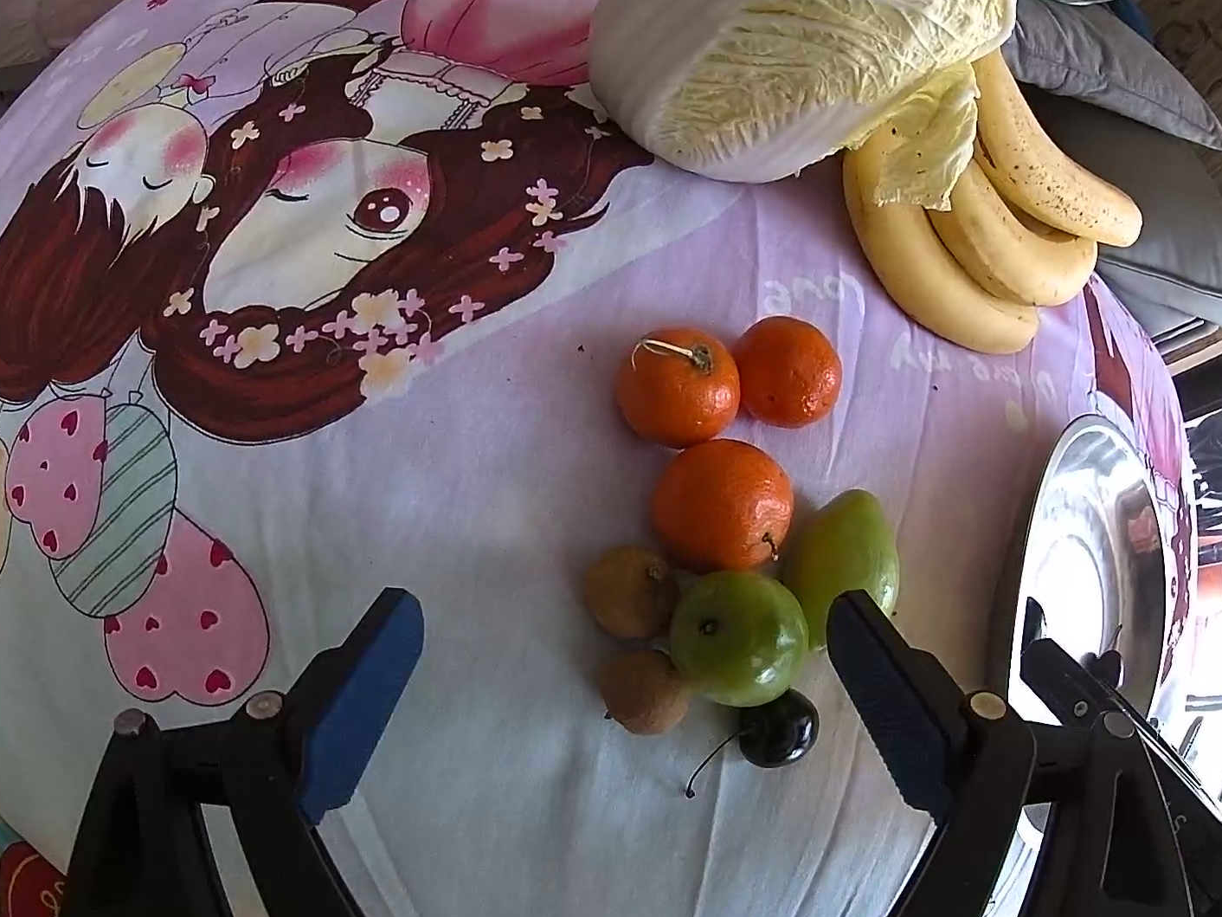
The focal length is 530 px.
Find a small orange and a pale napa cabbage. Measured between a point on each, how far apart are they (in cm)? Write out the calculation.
Small orange: at (722, 500), depth ≈ 13.4 cm
Pale napa cabbage: at (742, 31), depth ≈ 11.5 cm
Gap in the image plane ≈ 13.4 cm
Depth gap = 13.4 − 11.5 = 1.9 cm
Total distance = √(gap in the image plane² + depth gap²) = √(13.4² + 1.9²) = 13.5 cm
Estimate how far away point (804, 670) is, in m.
0.159
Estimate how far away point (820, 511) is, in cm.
16.2
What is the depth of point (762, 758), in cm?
13.5
